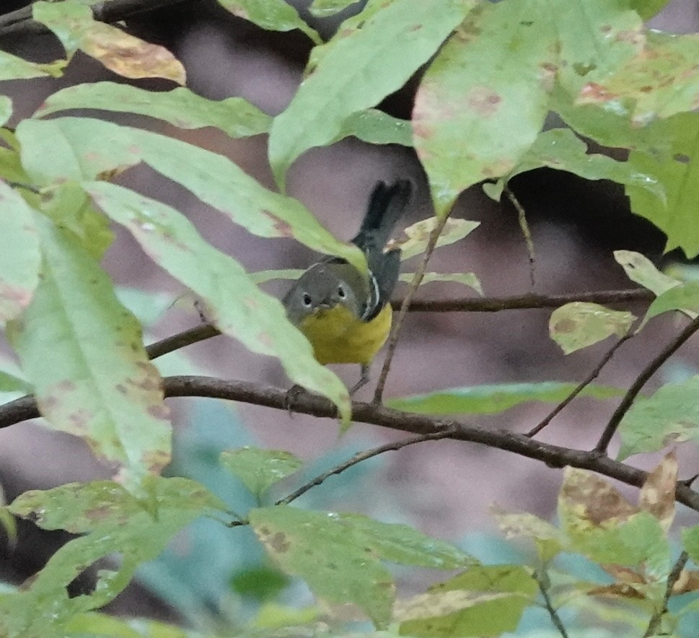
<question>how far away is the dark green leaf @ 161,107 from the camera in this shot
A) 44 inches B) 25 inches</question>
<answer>B) 25 inches</answer>
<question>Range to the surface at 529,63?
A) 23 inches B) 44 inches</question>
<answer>A) 23 inches</answer>
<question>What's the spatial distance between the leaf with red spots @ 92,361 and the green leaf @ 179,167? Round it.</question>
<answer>4 inches.</answer>
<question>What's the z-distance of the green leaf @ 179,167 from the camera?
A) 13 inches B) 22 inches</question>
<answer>B) 22 inches</answer>
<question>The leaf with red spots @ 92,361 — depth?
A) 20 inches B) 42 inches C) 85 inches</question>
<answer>A) 20 inches</answer>
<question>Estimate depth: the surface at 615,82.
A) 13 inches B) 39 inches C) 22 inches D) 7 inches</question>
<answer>C) 22 inches</answer>
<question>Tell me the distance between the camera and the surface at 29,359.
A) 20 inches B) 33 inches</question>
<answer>A) 20 inches</answer>
